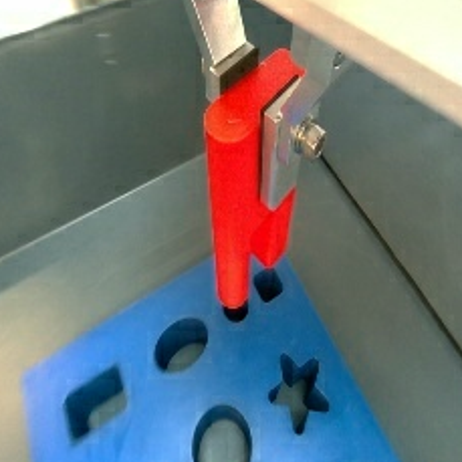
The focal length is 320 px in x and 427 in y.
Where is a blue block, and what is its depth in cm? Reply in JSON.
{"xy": [241, 370], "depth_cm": 25.0}
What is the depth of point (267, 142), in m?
0.12
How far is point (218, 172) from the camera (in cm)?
12.8
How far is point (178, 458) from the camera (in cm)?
22.3
